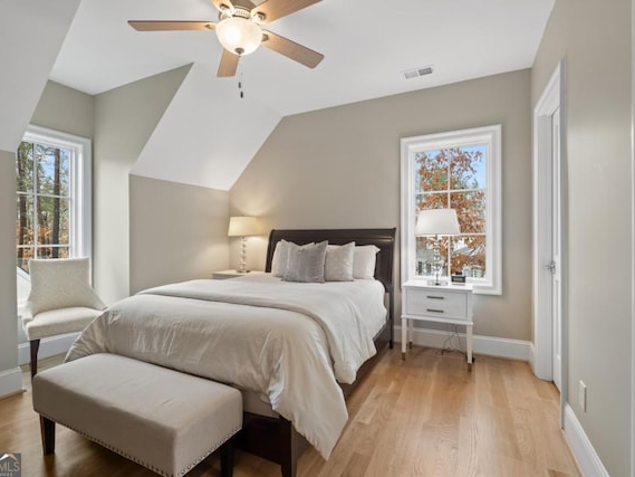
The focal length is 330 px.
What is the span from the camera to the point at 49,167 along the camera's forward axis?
3.43 metres

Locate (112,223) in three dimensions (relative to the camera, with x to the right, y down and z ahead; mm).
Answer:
(-2294, -162, 3584)

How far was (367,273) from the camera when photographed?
11.3 feet

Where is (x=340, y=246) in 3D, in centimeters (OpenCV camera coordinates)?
(25, 8, 357)

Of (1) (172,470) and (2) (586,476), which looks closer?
(1) (172,470)

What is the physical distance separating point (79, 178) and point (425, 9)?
3.83 meters

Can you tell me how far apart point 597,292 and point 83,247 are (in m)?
4.48

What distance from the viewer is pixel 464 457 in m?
1.80

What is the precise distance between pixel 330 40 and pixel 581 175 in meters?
2.04

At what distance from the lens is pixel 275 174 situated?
14.7 ft

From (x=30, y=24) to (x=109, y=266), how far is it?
2.33 metres

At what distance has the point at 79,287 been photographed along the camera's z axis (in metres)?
3.16

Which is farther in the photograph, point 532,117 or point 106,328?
point 532,117

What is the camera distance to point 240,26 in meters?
1.87

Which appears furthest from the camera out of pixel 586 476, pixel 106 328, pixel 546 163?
pixel 546 163

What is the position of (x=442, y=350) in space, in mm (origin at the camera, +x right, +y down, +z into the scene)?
(1294, 1159, 3449)

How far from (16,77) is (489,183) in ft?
13.3

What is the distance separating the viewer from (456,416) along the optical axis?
7.25ft

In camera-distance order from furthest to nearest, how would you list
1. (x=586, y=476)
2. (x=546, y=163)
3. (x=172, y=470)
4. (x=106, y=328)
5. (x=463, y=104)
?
(x=463, y=104), (x=546, y=163), (x=106, y=328), (x=586, y=476), (x=172, y=470)

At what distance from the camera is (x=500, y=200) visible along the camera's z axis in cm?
327

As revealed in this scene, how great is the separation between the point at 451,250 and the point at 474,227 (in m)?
0.34

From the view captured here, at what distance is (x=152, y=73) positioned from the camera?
3264 millimetres

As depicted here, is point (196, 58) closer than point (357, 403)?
No
